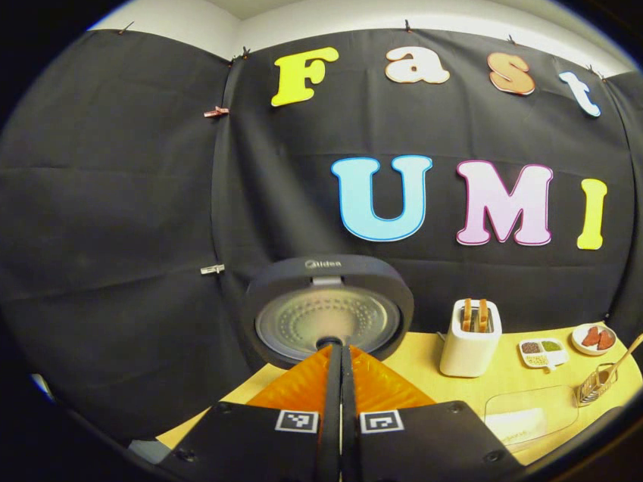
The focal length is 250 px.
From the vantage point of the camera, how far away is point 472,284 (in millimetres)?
644

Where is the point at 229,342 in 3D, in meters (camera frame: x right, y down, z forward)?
(-0.406, 0.494, 0.905)

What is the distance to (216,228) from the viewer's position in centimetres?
91.5

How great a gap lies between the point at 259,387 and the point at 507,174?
97.0cm

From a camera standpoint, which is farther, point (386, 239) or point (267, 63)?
point (267, 63)

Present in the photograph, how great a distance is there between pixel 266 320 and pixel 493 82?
1.021 metres

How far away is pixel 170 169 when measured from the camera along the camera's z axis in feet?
2.362

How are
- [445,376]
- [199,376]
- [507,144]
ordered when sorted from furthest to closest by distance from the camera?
[199,376]
[507,144]
[445,376]

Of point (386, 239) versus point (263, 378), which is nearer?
point (263, 378)

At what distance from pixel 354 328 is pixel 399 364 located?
1.168ft

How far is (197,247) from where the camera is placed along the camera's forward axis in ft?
2.755

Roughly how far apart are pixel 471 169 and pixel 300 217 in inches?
23.54

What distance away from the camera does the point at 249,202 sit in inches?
35.99

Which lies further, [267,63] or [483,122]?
[267,63]

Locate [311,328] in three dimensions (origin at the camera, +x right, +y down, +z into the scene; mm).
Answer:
(-16, 142, 323)

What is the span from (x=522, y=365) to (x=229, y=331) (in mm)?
1064

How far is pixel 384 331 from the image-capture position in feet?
1.062

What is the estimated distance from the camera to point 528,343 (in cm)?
45.0

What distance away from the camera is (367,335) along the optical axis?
0.331m

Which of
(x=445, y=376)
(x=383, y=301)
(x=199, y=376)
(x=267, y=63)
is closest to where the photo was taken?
(x=383, y=301)

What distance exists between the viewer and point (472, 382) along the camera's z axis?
15.72 inches

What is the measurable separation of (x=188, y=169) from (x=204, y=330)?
70.7cm

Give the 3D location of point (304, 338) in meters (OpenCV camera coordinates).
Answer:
(-0.028, 0.164, 0.331)
